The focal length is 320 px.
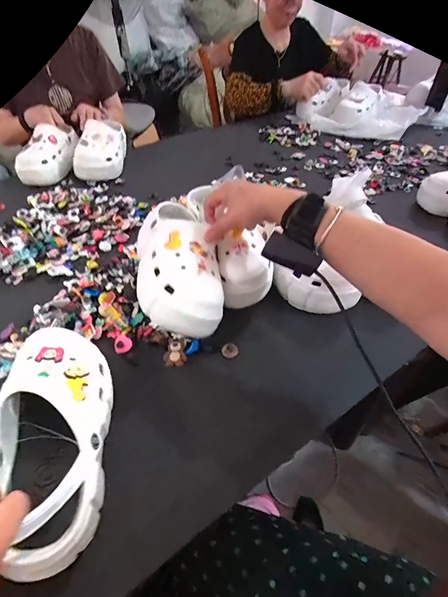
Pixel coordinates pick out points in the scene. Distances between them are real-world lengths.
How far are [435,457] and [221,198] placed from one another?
0.41 metres

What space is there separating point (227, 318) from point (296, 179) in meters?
0.52

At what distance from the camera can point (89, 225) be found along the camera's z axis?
67.0 cm

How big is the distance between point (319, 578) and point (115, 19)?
2928 millimetres

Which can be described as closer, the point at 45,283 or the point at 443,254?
the point at 443,254

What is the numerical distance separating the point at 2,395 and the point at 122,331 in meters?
0.20

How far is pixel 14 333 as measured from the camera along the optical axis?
0.49 m

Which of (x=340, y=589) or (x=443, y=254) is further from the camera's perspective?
(x=340, y=589)

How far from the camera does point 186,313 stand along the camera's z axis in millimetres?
408

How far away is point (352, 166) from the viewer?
3.090 ft

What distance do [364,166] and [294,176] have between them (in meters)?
0.24

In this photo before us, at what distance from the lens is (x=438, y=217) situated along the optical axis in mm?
741

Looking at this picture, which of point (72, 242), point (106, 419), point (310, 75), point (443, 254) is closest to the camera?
point (443, 254)

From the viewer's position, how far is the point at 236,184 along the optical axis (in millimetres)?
422

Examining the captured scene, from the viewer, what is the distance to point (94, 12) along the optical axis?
213.9cm

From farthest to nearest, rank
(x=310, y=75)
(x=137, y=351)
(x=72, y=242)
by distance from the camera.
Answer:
(x=310, y=75) → (x=72, y=242) → (x=137, y=351)

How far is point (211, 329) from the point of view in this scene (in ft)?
1.41

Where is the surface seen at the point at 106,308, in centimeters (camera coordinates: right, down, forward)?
(-18.8, 1.7, 51.4)

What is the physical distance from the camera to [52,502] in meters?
0.27

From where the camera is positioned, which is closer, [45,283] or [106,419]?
[106,419]

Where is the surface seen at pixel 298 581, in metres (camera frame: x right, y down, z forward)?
(0.095, 0.361, 0.409)

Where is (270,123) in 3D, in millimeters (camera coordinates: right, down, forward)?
(159, -601, 1100)

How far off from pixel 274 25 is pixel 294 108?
0.27 m
